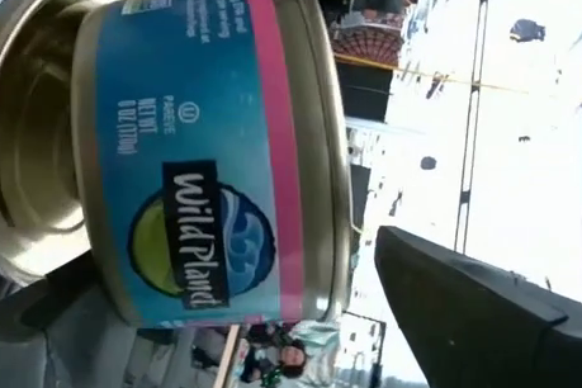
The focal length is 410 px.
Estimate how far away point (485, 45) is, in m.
4.060
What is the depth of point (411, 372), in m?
3.600
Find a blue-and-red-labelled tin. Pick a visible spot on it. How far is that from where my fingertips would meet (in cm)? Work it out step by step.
Where the fingertips would meet: at (271, 243), depth ~ 10.9 cm
Blue-and-red-labelled tin: at (208, 128), depth ~ 6.9 cm
Ahead = object depth - fingertip depth = 6.9 - 10.9 = -4.0 cm
Right of the fingertips ~ -1.5 cm
Down from the fingertips ~ -2.6 cm
Straight-line distance = sqrt(ahead**2 + right**2 + down**2) = sqrt((-4.0)**2 + (-1.5)**2 + (-2.6)**2) = 5.0 cm
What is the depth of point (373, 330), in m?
3.819
